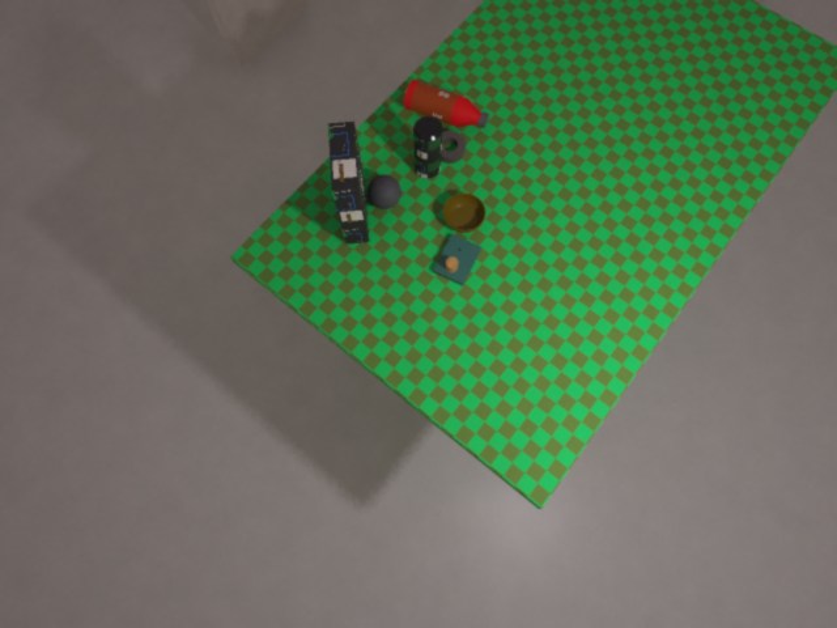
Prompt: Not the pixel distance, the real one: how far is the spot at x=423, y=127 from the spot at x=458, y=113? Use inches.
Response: 6

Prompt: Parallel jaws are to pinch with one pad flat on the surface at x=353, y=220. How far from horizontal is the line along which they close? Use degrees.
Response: 0

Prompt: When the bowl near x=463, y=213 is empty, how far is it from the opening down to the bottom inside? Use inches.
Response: 1

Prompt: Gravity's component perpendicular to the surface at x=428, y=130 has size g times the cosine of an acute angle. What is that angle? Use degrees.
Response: 1

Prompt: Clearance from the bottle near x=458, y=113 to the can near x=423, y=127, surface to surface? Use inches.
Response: 3

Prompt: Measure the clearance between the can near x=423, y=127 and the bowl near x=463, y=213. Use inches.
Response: 3

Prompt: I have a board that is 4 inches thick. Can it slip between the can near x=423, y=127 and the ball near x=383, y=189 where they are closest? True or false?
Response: False

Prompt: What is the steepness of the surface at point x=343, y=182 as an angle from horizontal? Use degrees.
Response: 0

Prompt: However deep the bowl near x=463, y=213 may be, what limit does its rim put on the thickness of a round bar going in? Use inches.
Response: 3

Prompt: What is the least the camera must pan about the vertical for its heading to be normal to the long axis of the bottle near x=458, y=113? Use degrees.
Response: 23

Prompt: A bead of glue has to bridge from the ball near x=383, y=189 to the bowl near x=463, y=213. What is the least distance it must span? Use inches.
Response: 3

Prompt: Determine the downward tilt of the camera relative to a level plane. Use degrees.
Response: 71

